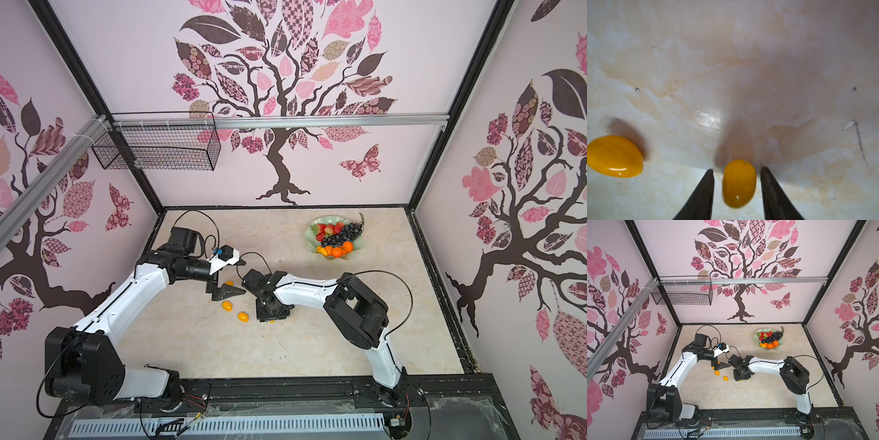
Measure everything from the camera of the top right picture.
Check whether the kumquat at (739, 184) sits less than 3.6 cm away from the jaw tips.
Answer:
Yes
